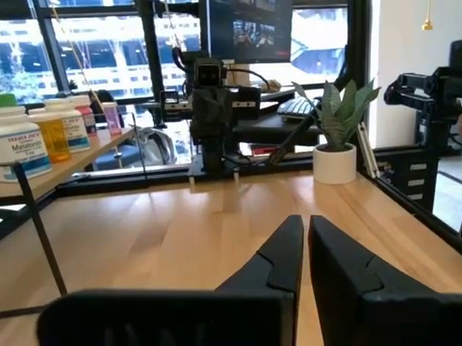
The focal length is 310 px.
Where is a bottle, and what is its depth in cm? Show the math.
Position in the image: (49, 121)
Endpoints: (42, 113), (67, 160)
Size in pixels = sqrt((67 - 42)^2 + (160 - 113)^2) = 53 px
Physical size ≈ 6.9 cm
Distance from the camera = focal length * physical size / size in pixels = 310 * 6.9 / 53 = 40.4 cm
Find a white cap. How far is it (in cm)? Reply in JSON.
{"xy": [4, 111], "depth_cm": 34.6}
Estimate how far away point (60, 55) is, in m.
2.757
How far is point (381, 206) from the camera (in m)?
0.576
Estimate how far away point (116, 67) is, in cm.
286.9
